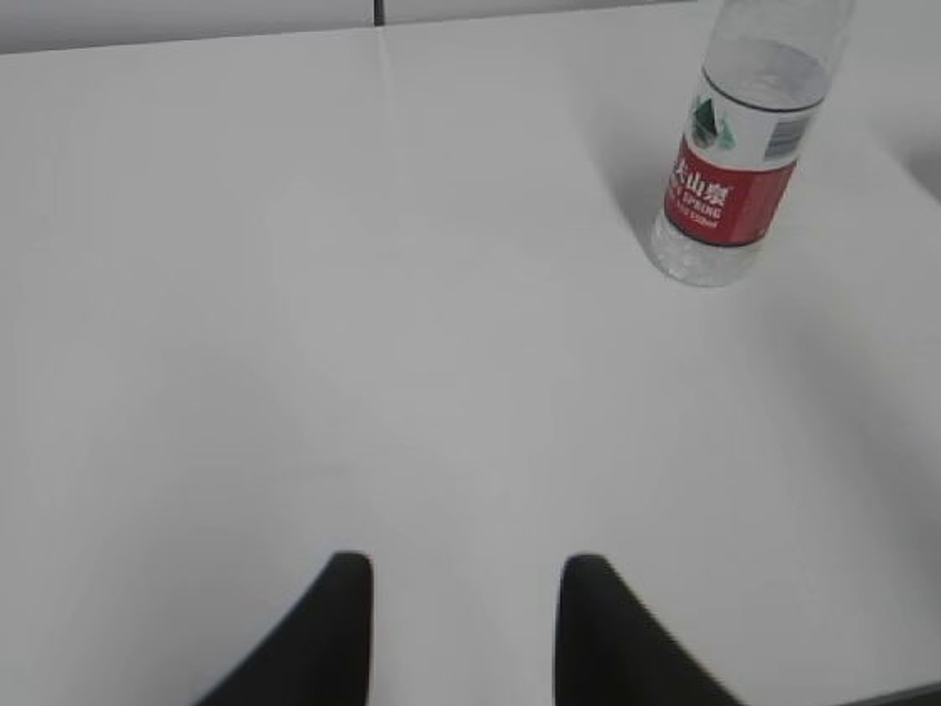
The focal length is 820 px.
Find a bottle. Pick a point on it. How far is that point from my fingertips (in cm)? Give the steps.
Where the fingertips would meet: at (471, 592), depth ~ 12.0 cm
Bottle: at (740, 165), depth ~ 41.1 cm
Ahead = object depth - fingertip depth = 41.1 - 12.0 = 29.1 cm
Right of the fingertips ~ 13.9 cm
Down from the fingertips ~ -13.6 cm
Straight-line distance = sqrt(ahead**2 + right**2 + down**2) = sqrt(29.1**2 + 13.9**2 + (-13.6)**2) = 35.0 cm
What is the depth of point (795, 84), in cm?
38.2
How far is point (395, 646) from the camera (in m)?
0.333
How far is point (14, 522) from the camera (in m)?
0.364
